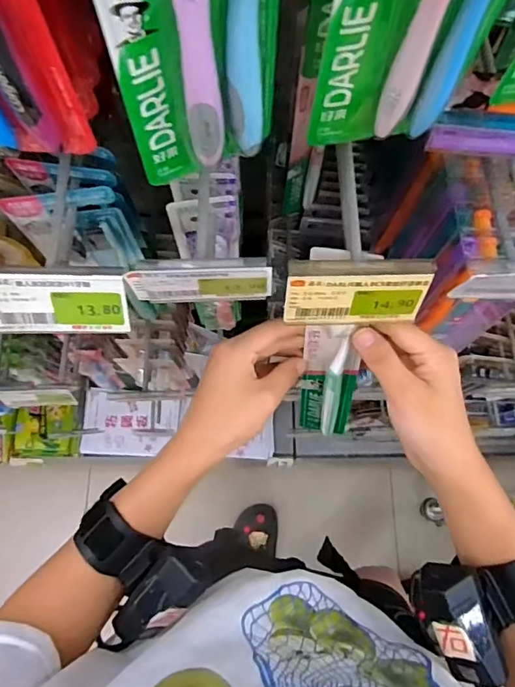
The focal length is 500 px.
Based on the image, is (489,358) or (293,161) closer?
(293,161)

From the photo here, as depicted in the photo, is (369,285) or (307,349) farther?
(307,349)

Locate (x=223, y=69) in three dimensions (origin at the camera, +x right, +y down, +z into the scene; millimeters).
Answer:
(-14, -114, 207)

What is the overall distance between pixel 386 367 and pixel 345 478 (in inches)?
37.59

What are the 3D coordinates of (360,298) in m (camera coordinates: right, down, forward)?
(0.059, -0.026, 0.286)

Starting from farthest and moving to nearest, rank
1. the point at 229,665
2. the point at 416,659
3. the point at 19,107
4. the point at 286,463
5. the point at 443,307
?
the point at 286,463 → the point at 443,307 → the point at 416,659 → the point at 229,665 → the point at 19,107

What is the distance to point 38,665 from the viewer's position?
28.7 cm

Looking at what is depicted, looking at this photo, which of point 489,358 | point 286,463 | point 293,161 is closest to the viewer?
point 293,161

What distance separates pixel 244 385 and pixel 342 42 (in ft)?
0.681

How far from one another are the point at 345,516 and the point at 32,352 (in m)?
0.854

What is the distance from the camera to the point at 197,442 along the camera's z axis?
33.7cm

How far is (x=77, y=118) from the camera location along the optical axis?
0.230 meters

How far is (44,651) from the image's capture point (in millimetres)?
299

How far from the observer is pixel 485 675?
0.293m

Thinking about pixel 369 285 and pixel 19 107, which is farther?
pixel 369 285

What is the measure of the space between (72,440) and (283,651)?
3.101 feet

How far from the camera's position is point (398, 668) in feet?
0.978

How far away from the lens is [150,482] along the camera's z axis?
34.1cm

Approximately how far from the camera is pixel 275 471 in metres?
1.301

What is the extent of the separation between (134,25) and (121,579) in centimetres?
31.9

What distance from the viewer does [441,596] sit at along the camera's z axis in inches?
11.54

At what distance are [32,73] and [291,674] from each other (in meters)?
0.315

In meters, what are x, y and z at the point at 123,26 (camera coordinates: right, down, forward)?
(-0.047, -0.111, 0.175)
